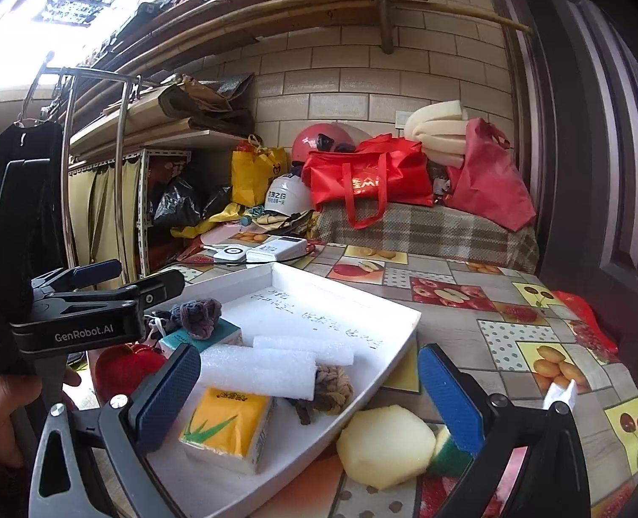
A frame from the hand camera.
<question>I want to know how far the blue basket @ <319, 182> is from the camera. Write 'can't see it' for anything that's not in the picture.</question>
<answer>can't see it</answer>
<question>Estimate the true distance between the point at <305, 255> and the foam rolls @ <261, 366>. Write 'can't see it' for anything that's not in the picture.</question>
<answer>42.9 cm</answer>
